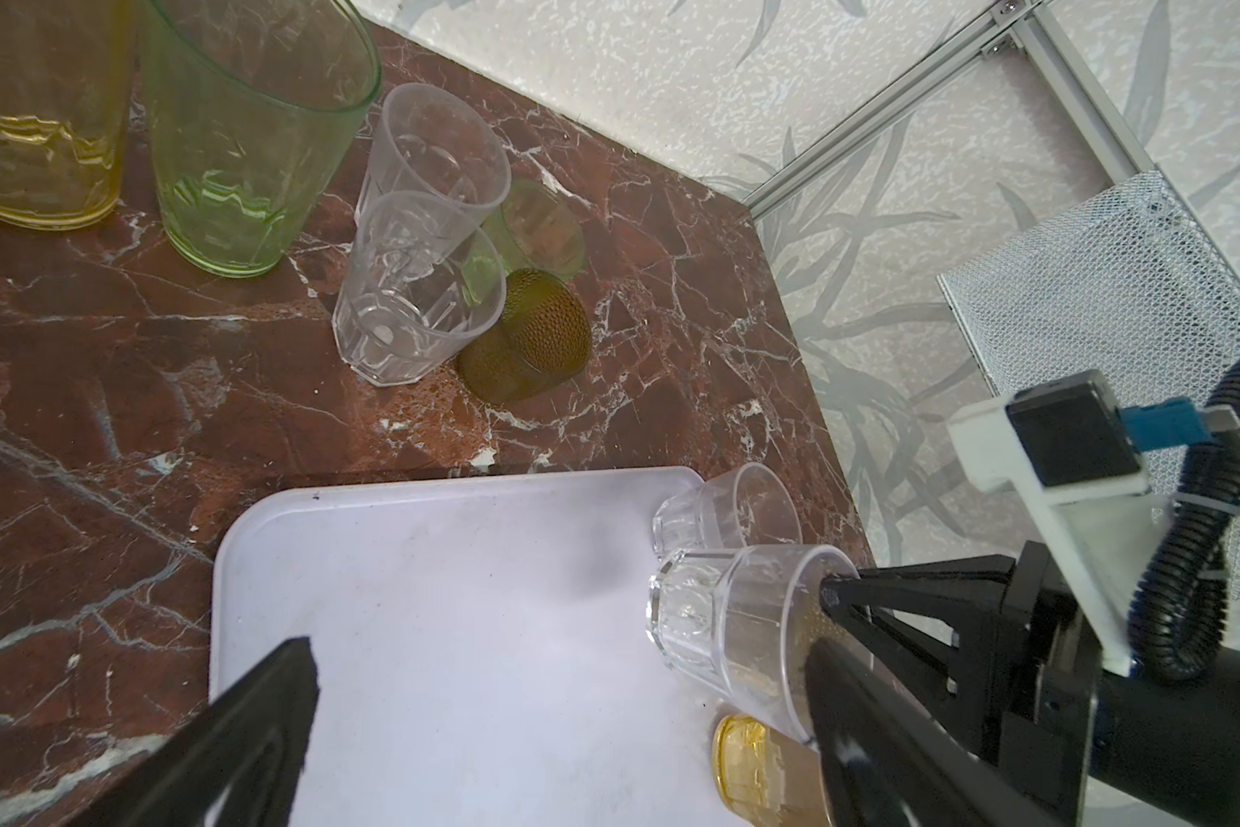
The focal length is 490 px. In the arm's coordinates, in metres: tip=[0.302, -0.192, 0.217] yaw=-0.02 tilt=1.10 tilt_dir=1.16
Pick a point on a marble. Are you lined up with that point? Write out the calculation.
Marble: at (107, 395)
Spot straight below the gripper: (308, 678)
Offset right in the image: about -0.113 m
Offset up in the image: about 0.111 m
Image right, in the arm's axes = (cos(yaw), sin(yaw)) = (cos(-0.02), sin(-0.02)) = (1.000, -0.020)
Image up, in the arm's axes = (-sin(yaw), cos(yaw)) = (0.020, 1.000)
Move = offset right * image right + offset up * image up = -0.113 * (1.000, -0.020) + 0.111 * (0.020, 1.000) = (-0.111, 0.113) m
New position = tip + move = (0.302, -0.192) + (-0.111, 0.113) = (0.191, -0.079) m
Distance to move = sqrt((-0.111)^2 + 0.113^2) = 0.158 m
Lined up (within 0.02 m)? 0.158 >= 0.02, so no
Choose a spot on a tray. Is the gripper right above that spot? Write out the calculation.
Tray: at (503, 708)
Spot straight below the gripper: (308, 678)
Offset right in the image: about 0.109 m
Offset up in the image: about -0.015 m
Image right, in the arm's axes = (cos(yaw), sin(yaw)) = (cos(-0.02), sin(-0.02)) = (1.000, -0.020)
Image up, in the arm's axes = (-sin(yaw), cos(yaw)) = (0.020, 1.000)
Move = offset right * image right + offset up * image up = 0.109 * (1.000, -0.020) + (-0.015) * (0.020, 1.000) = (0.109, -0.017) m
New position = tip + move = (0.302, -0.192) + (0.109, -0.017) = (0.411, -0.209) m
Distance to move = sqrt(0.109^2 + (-0.017)^2) = 0.110 m
Lined up (within 0.02 m)? 0.110 >= 0.02, so no
